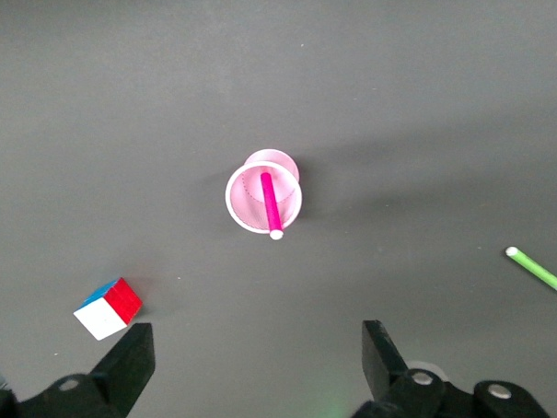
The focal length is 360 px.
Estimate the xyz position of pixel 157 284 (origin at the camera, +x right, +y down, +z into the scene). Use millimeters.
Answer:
(-198, 124, 588)

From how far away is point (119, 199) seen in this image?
1.773 feet

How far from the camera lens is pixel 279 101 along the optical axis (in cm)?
48.0

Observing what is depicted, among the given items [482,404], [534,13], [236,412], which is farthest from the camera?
[236,412]

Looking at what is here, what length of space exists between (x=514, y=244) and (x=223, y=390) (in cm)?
55.3

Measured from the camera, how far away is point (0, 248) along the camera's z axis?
580mm

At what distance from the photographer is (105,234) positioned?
562mm

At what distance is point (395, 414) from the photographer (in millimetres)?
83

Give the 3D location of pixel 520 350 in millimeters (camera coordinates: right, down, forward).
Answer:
(407, 238, 589)

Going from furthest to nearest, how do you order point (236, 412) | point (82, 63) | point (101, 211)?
point (236, 412) → point (101, 211) → point (82, 63)

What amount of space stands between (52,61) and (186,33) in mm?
188

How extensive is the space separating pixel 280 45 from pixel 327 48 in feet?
0.198

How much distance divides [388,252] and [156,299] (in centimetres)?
38.5

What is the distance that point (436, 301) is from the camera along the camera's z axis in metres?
0.567

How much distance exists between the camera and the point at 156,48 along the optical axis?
0.466m

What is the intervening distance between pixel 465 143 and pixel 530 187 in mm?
119

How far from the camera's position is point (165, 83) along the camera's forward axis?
1.574 ft

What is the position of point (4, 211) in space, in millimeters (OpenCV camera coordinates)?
(-429, 4, 558)

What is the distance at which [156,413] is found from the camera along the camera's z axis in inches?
27.15

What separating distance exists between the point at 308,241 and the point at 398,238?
0.134 meters

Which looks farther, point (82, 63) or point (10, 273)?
point (10, 273)

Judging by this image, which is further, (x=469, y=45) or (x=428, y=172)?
(x=428, y=172)

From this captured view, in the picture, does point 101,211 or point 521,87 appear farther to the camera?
point 101,211
